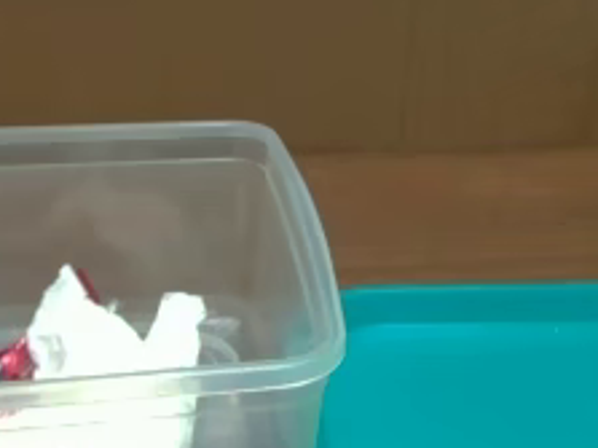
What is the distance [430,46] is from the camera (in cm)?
59.5

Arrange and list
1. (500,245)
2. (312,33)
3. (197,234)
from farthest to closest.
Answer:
(312,33)
(500,245)
(197,234)

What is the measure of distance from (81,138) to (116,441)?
0.165 meters

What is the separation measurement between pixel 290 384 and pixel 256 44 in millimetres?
387

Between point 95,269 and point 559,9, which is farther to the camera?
point 559,9

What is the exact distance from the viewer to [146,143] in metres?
0.374

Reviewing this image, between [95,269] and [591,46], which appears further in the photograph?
[591,46]

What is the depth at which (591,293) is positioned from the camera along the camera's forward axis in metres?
0.432

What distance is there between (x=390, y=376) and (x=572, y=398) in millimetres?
81

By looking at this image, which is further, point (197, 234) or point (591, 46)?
point (591, 46)

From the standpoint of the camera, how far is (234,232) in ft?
1.278

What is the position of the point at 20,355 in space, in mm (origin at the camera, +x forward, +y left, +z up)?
(336, 108, -51)

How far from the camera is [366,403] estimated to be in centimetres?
37.1

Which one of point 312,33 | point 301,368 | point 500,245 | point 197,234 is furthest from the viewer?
point 312,33

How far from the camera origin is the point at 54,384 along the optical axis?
0.222 metres

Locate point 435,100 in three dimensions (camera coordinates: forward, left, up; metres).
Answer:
(0.613, -0.096, 0.085)

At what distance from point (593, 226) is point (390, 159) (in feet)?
0.495

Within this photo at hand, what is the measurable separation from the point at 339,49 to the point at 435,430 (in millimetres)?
308

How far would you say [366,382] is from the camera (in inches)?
15.12

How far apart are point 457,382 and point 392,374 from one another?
2.9cm

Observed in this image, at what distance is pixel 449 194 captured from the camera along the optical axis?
56.5 cm

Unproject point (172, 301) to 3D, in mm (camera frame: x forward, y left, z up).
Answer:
(368, 53, -33)

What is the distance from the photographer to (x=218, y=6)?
566 mm
